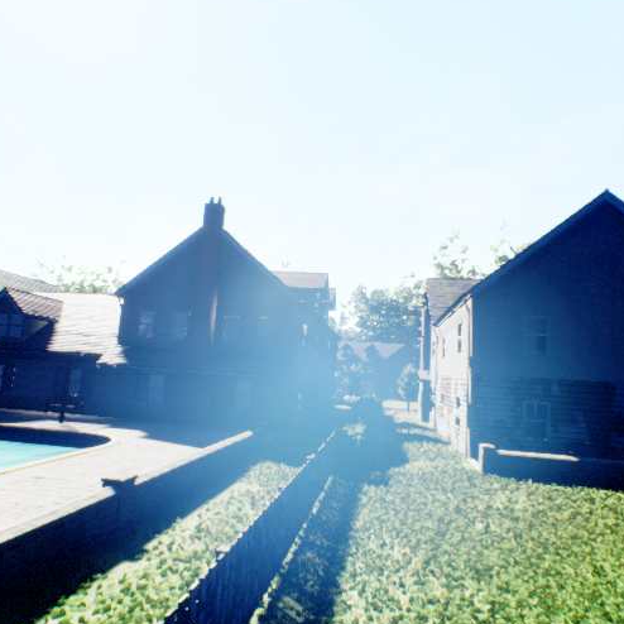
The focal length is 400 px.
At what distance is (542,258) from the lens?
55.3 ft

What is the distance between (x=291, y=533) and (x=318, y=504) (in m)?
2.87

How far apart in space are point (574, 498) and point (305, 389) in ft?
52.3

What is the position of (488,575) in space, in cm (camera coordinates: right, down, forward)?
(288, 430, 632)

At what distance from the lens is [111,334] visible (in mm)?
24898

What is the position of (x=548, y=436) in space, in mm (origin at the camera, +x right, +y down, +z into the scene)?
(9513, 5022, 15660)

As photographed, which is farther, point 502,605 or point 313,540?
point 313,540

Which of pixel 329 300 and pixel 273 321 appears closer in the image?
pixel 273 321

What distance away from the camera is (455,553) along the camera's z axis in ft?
23.4

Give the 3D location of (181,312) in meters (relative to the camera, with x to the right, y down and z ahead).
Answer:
(-7.28, 0.10, 22.96)

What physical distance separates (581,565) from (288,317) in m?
16.7

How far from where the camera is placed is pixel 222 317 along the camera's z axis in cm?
2255

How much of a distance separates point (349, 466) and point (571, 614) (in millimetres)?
8566

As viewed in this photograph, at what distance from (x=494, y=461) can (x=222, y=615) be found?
12211 millimetres

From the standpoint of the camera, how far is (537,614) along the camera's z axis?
5.26 meters

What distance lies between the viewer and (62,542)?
237 inches

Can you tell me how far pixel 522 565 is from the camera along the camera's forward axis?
6718mm

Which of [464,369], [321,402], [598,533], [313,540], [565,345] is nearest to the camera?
[313,540]

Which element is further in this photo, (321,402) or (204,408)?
(321,402)

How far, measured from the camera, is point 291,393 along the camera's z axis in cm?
2121

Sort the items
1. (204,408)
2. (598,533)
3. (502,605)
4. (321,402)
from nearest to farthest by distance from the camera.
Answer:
(502,605) < (598,533) < (204,408) < (321,402)

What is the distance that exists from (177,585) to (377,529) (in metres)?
4.10

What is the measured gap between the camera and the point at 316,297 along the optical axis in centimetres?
3080
